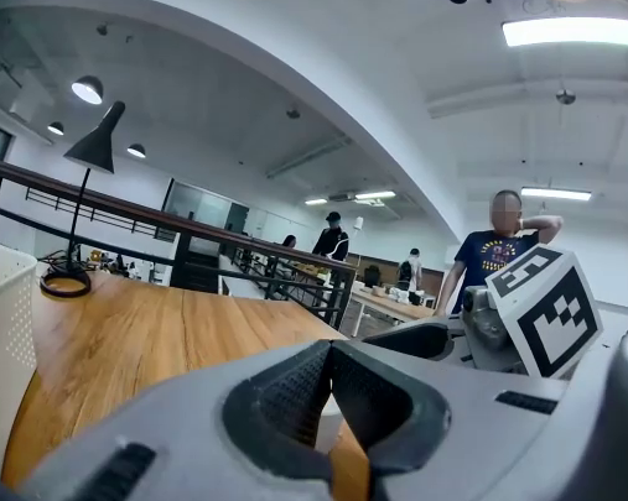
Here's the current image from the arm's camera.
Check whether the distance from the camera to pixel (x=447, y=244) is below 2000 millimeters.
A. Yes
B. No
B. No
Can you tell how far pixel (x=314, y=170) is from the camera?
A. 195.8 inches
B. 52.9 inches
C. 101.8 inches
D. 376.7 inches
A. 195.8 inches
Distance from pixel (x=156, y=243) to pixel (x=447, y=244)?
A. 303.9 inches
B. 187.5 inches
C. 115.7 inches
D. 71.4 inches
A. 303.9 inches
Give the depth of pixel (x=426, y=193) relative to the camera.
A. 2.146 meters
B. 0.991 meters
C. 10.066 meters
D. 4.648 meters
A. 2.146 meters
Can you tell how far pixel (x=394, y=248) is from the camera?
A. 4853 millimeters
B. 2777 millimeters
A. 4853 millimeters
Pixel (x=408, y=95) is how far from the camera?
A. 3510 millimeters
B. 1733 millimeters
B. 1733 millimeters
